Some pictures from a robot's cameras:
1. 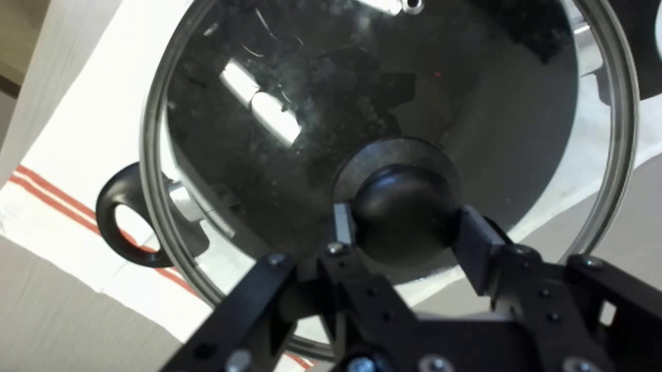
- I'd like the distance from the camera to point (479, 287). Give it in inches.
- 5.5 in
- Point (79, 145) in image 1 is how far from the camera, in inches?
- 14.3 in
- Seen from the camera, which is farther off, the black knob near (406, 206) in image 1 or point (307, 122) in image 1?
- point (307, 122) in image 1
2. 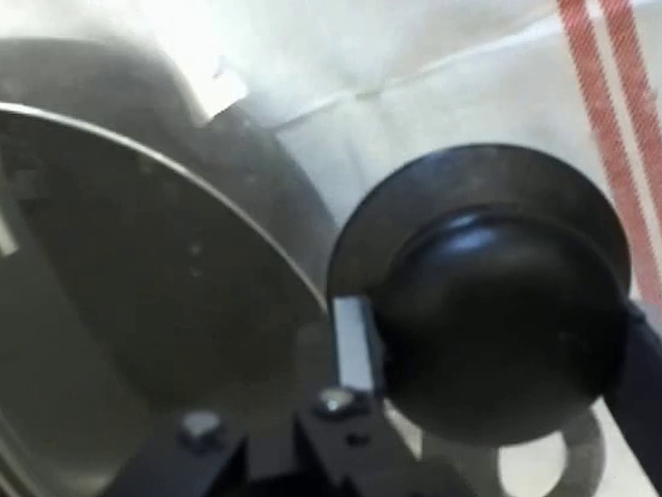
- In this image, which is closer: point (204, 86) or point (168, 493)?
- point (168, 493)
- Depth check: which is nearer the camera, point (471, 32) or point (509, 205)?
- point (509, 205)
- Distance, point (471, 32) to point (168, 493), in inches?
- 10.5 in
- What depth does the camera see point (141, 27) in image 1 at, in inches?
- 12.3 in
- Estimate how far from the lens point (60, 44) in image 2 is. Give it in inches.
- 13.0 in
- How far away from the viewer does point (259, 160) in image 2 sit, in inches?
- 13.8 in
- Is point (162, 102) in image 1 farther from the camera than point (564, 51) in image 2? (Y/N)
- N
